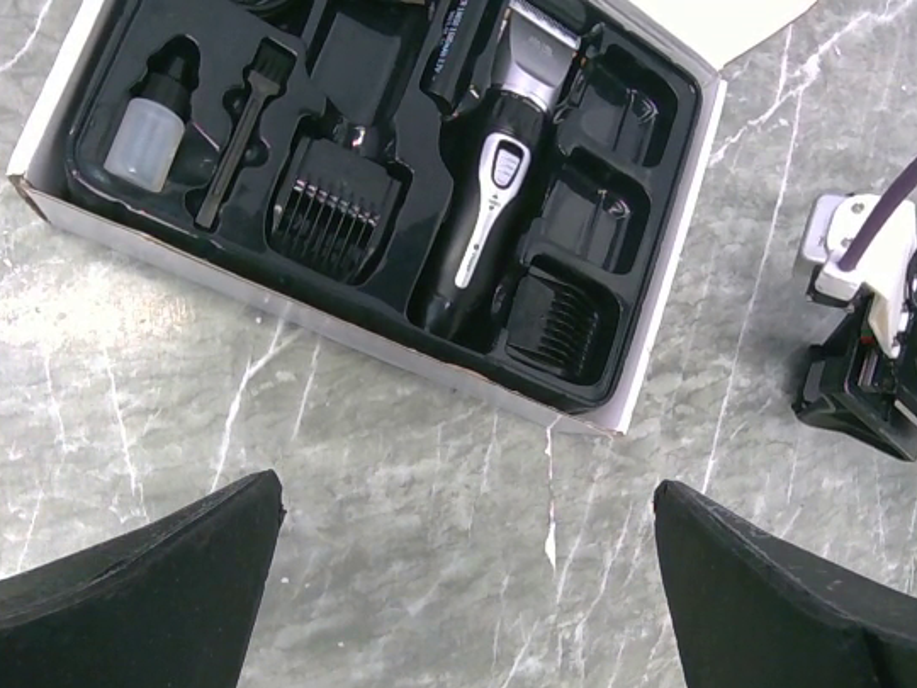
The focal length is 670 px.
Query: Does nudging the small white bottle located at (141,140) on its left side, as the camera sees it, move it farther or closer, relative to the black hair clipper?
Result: closer
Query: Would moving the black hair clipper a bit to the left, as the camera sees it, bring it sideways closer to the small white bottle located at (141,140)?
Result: yes
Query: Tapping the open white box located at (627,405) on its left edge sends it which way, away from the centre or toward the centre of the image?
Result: away from the centre
